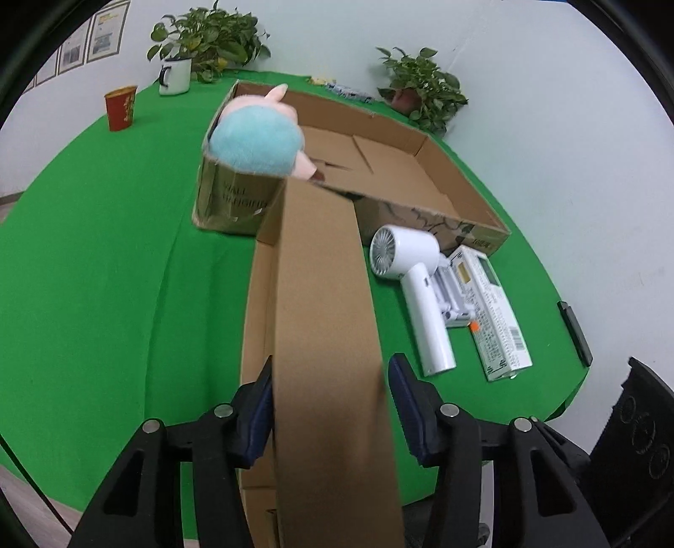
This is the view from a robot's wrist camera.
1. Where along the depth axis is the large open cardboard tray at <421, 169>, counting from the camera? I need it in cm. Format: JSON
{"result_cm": 52.9}
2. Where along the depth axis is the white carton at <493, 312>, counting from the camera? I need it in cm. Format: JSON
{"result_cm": 27.1}
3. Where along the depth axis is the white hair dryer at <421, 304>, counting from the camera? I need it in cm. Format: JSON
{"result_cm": 23.4}
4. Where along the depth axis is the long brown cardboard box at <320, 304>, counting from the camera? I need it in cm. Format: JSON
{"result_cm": 12.9}
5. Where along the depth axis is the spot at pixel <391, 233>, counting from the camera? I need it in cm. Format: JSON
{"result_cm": 25.4}
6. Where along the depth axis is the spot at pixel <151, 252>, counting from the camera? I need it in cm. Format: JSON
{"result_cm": 20.1}
